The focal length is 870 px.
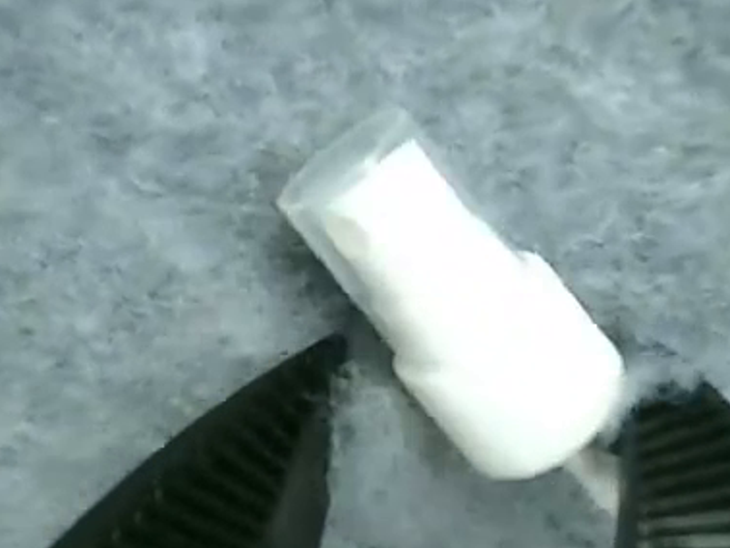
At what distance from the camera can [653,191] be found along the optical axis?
96 millimetres

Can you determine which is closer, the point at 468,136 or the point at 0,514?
the point at 468,136

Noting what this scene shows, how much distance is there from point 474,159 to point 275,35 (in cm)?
2.5

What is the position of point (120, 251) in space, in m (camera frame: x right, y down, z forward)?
(-0.028, -0.003, 0.099)

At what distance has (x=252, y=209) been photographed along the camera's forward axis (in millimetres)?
97

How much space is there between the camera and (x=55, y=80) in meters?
0.090

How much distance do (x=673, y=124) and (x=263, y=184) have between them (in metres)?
0.045

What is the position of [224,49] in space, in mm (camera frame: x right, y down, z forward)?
(-14, -23, 89)

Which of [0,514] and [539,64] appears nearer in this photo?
[539,64]

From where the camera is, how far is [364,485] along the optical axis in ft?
0.389

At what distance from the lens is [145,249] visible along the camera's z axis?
3.89 inches

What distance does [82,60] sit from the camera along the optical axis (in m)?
0.089

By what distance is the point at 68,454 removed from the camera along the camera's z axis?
0.110 m

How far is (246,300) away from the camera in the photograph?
102mm

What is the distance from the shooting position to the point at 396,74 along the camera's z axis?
0.090 meters

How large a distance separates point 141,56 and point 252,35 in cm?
1.2

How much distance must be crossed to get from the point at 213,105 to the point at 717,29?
53 millimetres

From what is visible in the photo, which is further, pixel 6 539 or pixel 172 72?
pixel 6 539

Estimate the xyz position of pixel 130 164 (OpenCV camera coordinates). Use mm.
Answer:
(-25, -12, 94)
